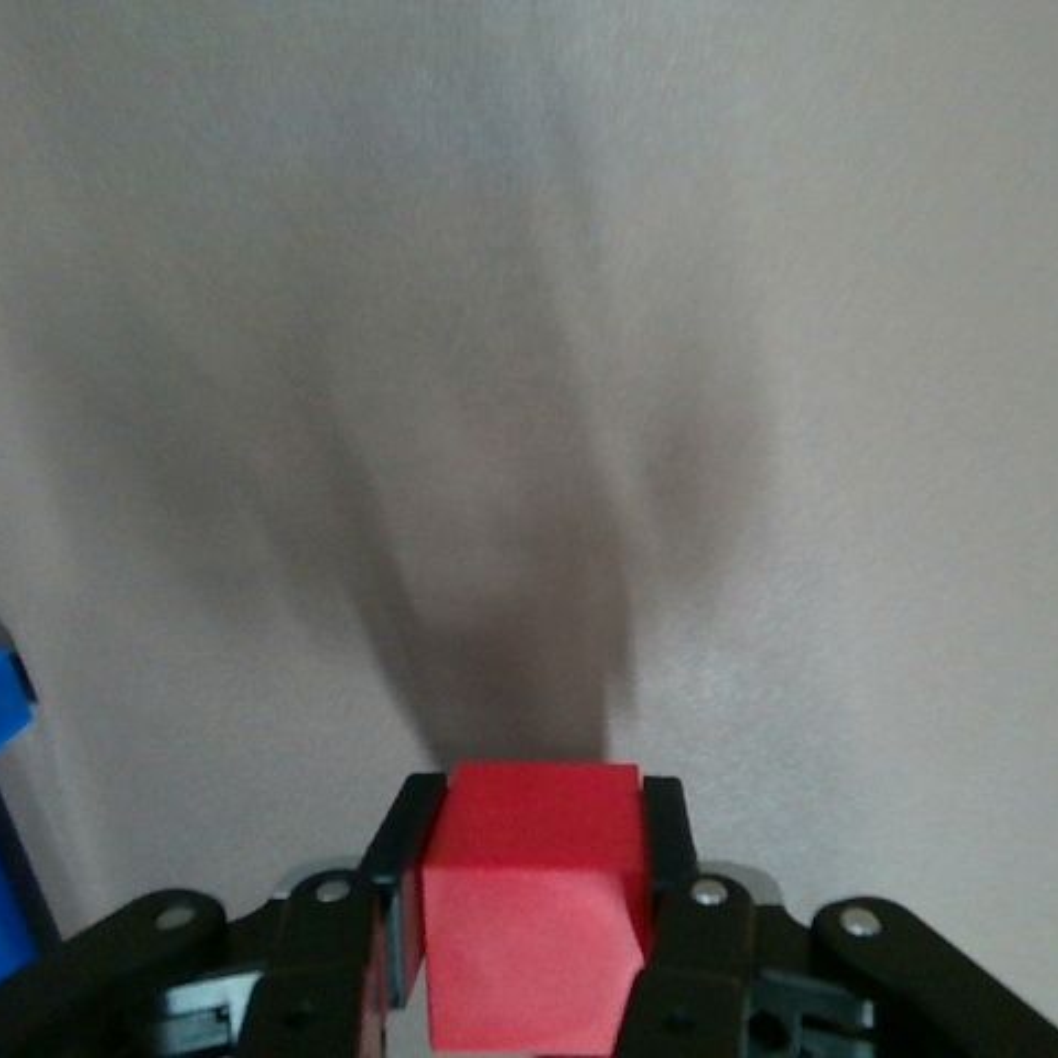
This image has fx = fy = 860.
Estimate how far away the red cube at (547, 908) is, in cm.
13.1
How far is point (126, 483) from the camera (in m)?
0.167
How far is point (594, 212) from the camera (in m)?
0.153
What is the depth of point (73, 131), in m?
0.150
